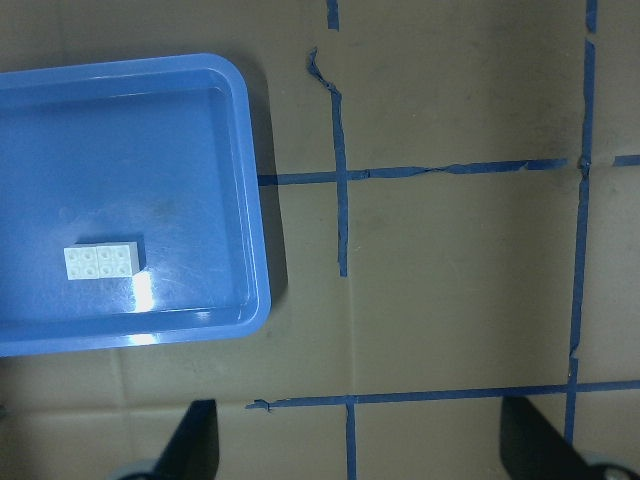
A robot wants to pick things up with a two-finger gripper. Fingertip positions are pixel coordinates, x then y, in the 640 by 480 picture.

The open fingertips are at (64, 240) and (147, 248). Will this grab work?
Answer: Yes

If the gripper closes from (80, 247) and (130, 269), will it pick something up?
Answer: No

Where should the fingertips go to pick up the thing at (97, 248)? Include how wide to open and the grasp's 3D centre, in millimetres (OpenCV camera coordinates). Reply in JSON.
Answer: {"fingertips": [[101, 232], [110, 284]], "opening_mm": 54, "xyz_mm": [-218, 19, 470]}

